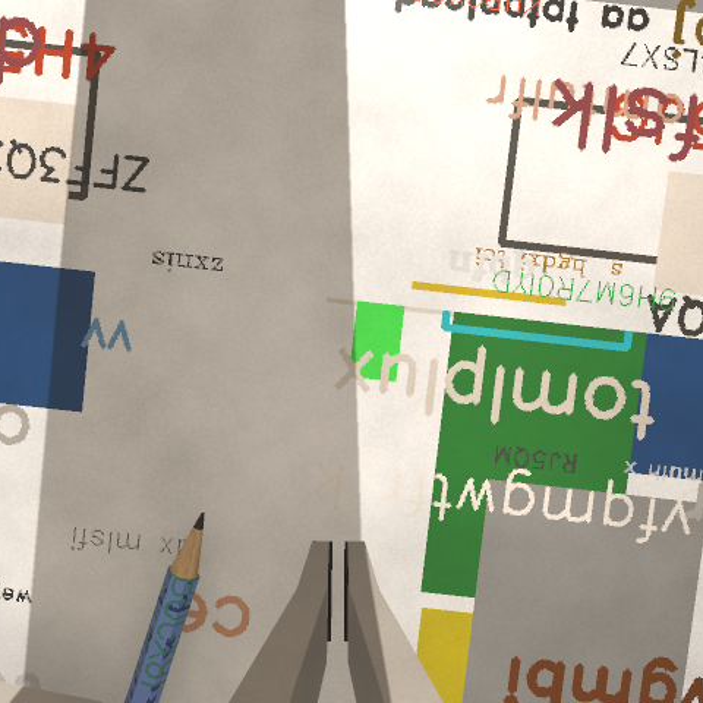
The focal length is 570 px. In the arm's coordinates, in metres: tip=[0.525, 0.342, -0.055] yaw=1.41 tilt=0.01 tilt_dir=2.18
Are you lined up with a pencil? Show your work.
Pencil: at (167, 621)
Spot straight below the gripper: (337, 542)
Error right in the image ≈ -0.049 m
Error up in the image ≈ -0.020 m
Image right, in the arm's axes = (cos(yaw), sin(yaw)) = (cos(1.41), sin(1.41)) = (0.160, 0.987)
Image up, in the arm's axes = (-sin(yaw), cos(yaw)) = (-0.987, 0.160)
Move = error right · image right + error up · image up = -0.049 · (0.160, 0.987) + (-0.020) · (-0.987, 0.160) = (0.012, -0.052) m
New position = tip + move = (0.525, 0.342) + (0.012, -0.052) = (0.537, 0.290) m
Distance to move = √(0.012² + (-0.052)²) = 0.053 m
Lined up (within 0.02 m)? 0.053 ≥ 0.02, so no
